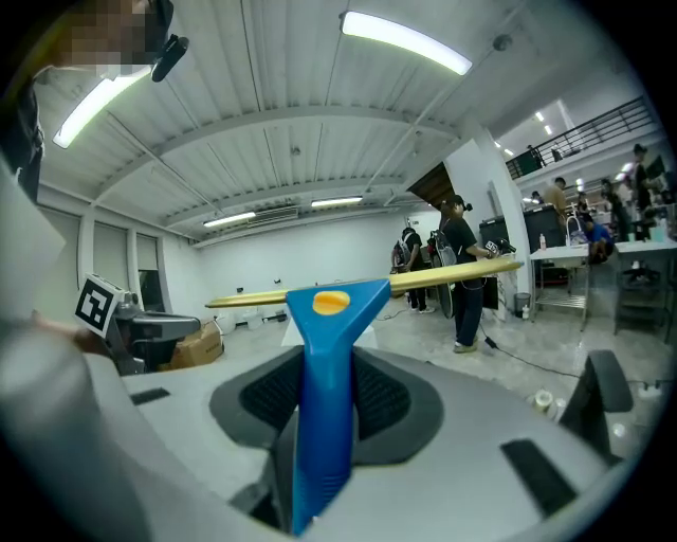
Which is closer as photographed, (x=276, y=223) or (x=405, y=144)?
(x=405, y=144)

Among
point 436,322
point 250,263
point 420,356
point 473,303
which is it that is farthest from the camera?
point 250,263

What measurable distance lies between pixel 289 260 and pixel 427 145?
4.103 meters

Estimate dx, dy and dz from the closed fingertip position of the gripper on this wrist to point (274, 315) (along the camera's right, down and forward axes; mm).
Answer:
(-1551, 1223, 4137)

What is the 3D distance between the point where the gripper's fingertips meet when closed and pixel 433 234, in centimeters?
171.2

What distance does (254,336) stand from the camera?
10.510 feet

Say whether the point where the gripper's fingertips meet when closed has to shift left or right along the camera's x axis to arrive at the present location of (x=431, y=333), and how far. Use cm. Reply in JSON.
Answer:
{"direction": "right", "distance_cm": 133.2}

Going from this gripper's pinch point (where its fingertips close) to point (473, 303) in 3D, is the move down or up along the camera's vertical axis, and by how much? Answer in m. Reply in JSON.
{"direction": "down", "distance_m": 0.260}

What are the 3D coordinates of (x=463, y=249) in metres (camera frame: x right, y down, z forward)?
(1.205, -0.191, 1.188)

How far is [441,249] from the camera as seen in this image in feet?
4.297

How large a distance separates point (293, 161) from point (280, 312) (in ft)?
11.500

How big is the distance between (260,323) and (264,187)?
10.870 ft

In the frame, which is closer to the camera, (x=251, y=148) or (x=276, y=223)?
(x=251, y=148)

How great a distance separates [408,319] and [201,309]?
4.803m

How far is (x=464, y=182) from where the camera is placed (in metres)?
2.226

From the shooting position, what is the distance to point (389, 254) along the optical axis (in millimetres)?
4856

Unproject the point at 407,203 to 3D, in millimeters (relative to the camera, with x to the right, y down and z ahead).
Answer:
(2357, -2028, 4368)

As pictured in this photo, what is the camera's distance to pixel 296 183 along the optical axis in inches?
113.06

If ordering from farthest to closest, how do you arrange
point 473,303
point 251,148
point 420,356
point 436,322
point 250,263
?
point 250,263 → point 436,322 → point 251,148 → point 420,356 → point 473,303

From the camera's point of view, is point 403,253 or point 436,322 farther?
point 403,253

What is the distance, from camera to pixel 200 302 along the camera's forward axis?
348.2cm

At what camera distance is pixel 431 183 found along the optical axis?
10.153ft

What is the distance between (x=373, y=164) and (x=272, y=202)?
231.1 cm

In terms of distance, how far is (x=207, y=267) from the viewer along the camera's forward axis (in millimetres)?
3923

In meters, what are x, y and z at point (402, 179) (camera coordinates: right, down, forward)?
(1.679, -2.116, 3.232)

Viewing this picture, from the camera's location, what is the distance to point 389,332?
7.169ft

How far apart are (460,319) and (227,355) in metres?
3.443
